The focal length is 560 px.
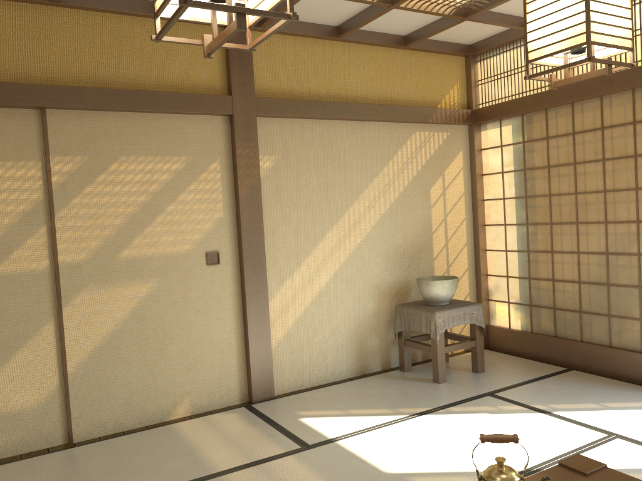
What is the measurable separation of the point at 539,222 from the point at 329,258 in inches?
76.0

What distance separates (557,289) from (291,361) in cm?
240

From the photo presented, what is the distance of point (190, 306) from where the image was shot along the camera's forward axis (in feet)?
13.6

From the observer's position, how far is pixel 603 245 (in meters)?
4.47

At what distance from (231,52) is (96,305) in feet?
6.84

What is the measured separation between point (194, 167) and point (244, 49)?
296 cm

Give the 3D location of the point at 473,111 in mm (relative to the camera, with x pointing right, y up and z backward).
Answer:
(1488, 1267, -5441)

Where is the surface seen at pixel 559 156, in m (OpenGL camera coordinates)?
(2.04, 0.72, -4.76)

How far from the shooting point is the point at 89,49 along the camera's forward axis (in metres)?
3.76

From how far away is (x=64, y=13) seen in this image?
3678 mm

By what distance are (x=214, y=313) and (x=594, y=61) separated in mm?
3252

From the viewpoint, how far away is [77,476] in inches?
126

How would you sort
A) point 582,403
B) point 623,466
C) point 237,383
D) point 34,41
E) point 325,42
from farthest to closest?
1. point 325,42
2. point 237,383
3. point 582,403
4. point 34,41
5. point 623,466

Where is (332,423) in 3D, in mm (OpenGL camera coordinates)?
(79, -1245, -3776)

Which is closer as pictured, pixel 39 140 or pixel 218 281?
pixel 39 140

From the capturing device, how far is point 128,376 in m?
3.91

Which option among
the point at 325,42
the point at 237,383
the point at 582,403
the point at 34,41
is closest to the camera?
the point at 34,41

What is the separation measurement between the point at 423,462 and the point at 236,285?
193 centimetres

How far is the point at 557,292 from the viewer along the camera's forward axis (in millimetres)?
4879

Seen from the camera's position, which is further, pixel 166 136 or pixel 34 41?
pixel 166 136

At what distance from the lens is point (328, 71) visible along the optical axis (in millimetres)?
4700

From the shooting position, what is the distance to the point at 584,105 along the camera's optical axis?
4.52m

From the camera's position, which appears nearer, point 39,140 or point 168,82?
point 39,140
